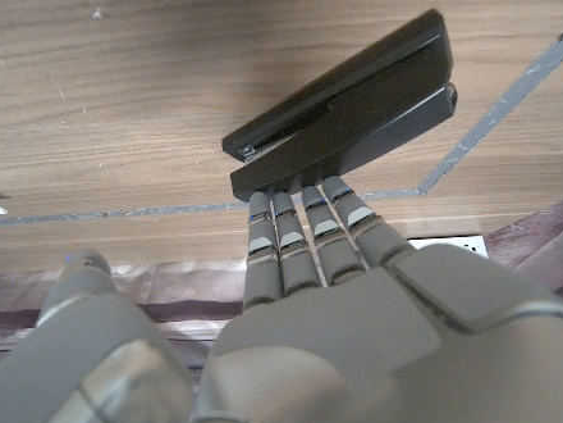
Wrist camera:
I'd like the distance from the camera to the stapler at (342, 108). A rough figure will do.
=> roughly 0.16m
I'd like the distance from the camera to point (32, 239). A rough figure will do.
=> roughly 0.40m
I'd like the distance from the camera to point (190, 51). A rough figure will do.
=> roughly 0.15m
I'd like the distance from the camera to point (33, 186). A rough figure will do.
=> roughly 0.27m
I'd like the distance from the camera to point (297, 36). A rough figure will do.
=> roughly 0.15m
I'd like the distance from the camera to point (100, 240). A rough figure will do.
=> roughly 0.42m
